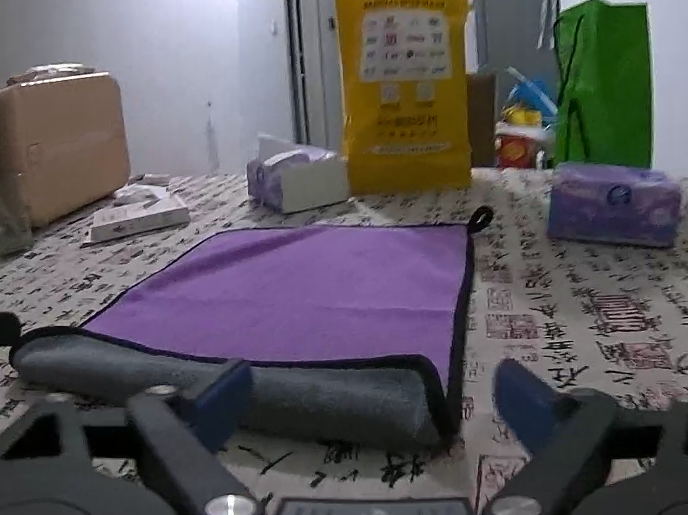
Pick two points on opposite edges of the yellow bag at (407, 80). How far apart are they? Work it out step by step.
Physical size ~ 16.4 cm
Endpoints: (343, 82), (465, 80)
Size in pixels = sqrt((465 - 343)**2 + (82 - 80)**2) = 122 px
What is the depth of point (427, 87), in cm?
60.2
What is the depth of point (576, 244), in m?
0.442
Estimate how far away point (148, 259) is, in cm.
47.4
